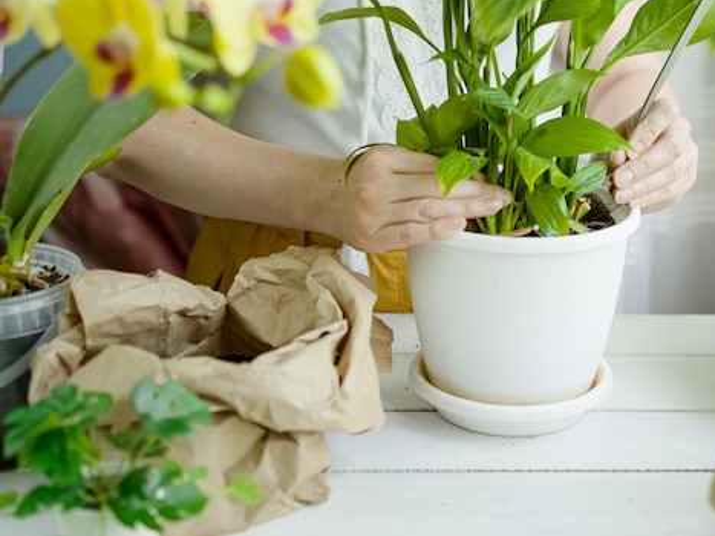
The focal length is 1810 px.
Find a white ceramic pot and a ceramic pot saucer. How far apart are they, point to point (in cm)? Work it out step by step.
White ceramic pot: at (516, 311), depth ≈ 143.7 cm
Ceramic pot saucer: at (509, 412), depth ≈ 146.6 cm
Offset in the image plane ≈ 8.4 cm
Depth offset = 146.6 − 143.7 = 2.9 cm
Total distance = √(offset in the image plane² + depth offset²) = √(8.4² + 2.9²) = 8.9 cm
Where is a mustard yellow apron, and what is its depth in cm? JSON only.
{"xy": [273, 239], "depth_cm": 183.9}
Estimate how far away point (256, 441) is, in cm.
134.5
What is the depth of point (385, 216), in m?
1.482
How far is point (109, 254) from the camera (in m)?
2.236
